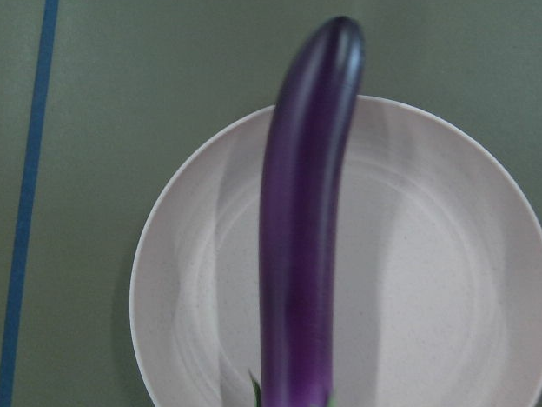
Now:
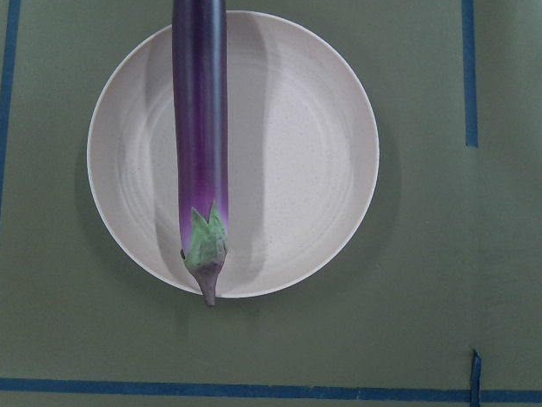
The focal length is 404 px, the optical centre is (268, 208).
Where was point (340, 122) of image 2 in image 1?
[485, 248]
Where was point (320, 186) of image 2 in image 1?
[455, 340]
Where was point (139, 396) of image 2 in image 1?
out of view
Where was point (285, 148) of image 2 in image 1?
[403, 281]
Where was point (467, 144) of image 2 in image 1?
out of view
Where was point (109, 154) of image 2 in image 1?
[160, 289]
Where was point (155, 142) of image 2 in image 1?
[221, 267]
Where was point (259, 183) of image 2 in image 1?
[366, 331]
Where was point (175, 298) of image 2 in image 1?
out of view
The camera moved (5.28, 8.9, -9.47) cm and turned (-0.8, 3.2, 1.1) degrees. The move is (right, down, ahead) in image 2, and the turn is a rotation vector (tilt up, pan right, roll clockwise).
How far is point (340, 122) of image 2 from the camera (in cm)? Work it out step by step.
Match in image 1: (485, 248)
Lens distortion: small
Corrected for the turn = (485, 248) rotated by (0.8, -3.2, -1.1) degrees = (457, 237)
Shift in x = 457 − 340 = 117 px
Pixels from centre = 457 − 268 = 189 px
Depth = (focal length × move right − pixels from centre × move ahead) ÷ shift = (404 × 5.28 − 189 × (-9.47)) ÷ 117 = (2133.12 − (-1789.83)) ÷ 117 = 3922.95 ÷ 117 = 33.5 cm
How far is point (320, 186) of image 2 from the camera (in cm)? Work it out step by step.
Match in image 1: (455, 340)
Lens distortion: small
Corrected for the turn = (455, 340) rotated by (0.8, -3.2, -1.1) degrees = (430, 327)
Shift in y = 327 − 186 = 141 px
Pixels from centre = 327 − 208 = 119 px
Depth = (focal length × move down − pixels from centre × move ahead) ÷ shift = (404 × 8.9 − 119 × (-9.47)) ÷ 141 = (3595.6 − (-1126.93)) ÷ 141 = 4722.53 ÷ 141 = 33.5 cm
